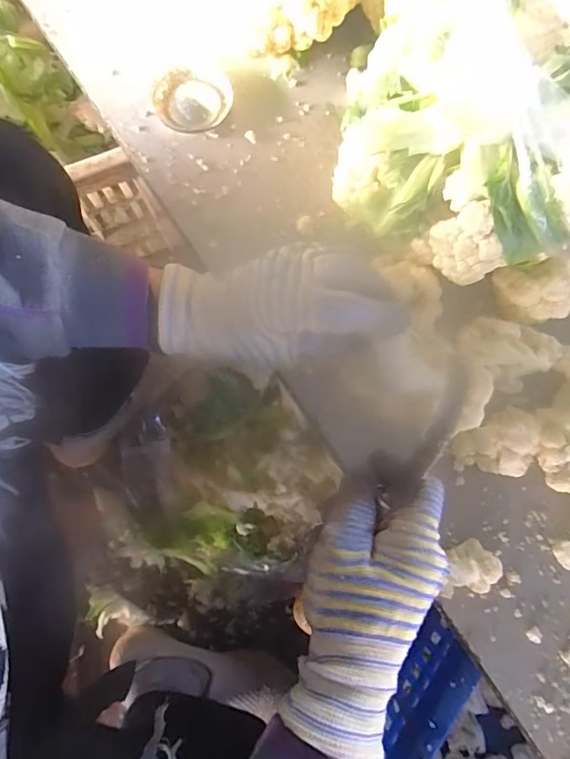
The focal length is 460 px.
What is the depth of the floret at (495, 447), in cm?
31.3
